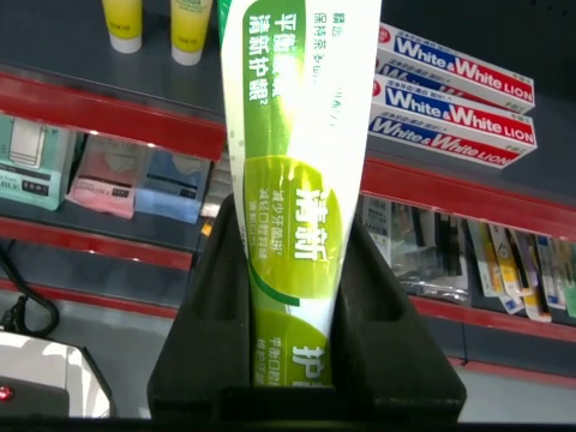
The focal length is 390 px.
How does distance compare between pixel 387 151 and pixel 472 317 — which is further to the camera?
pixel 472 317

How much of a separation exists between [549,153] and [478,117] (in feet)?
0.45

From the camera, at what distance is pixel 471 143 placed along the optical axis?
1.308ft

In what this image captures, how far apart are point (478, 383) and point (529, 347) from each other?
19.9cm

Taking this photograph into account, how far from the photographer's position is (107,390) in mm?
851

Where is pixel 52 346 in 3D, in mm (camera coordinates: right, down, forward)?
(-541, 299, 844)

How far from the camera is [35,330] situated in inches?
40.39

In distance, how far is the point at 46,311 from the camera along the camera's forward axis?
104.9 cm

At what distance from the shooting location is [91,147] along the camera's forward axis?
2.329 feet

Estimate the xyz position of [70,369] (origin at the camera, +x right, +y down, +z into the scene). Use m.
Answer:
(-0.493, 0.346, 0.837)

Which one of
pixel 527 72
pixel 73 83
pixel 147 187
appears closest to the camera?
pixel 73 83

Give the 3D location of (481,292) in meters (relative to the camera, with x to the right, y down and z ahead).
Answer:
(0.406, 0.163, 0.883)

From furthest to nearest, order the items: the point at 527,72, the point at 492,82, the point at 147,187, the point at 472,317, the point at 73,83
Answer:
1. the point at 472,317
2. the point at 147,187
3. the point at 527,72
4. the point at 492,82
5. the point at 73,83

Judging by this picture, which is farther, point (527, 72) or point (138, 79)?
point (527, 72)

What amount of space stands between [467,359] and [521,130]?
3.494 feet

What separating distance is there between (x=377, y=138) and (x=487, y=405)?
131.5cm

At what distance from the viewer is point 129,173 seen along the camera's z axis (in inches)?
27.85

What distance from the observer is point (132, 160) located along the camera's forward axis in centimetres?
72.0

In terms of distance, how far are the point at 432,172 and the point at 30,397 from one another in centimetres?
91.5

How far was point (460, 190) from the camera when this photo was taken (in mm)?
420

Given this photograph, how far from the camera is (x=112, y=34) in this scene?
332 millimetres

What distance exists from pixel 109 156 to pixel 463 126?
1.965 feet

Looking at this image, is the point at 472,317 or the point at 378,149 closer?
the point at 378,149
